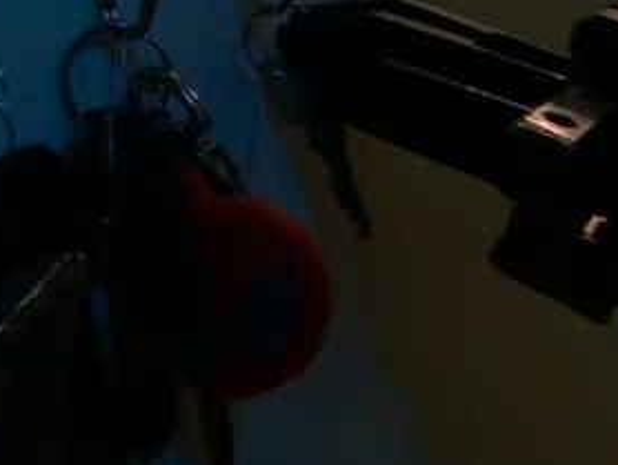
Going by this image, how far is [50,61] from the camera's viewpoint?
17.6cm

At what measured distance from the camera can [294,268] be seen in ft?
0.560

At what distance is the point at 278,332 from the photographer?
17.3 cm

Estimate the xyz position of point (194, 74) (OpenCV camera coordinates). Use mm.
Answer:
(-26, -36, 204)

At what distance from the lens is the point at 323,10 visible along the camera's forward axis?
20.5 centimetres

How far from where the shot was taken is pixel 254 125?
21.9 centimetres

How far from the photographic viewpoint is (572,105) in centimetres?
15.5

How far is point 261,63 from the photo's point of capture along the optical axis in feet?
0.722

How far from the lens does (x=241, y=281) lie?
17.2 cm

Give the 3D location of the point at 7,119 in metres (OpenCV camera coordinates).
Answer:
(-0.058, -0.022, 0.170)

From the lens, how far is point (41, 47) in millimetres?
175

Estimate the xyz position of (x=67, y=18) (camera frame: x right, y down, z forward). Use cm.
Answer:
(-4.9, -4.3, 17.9)
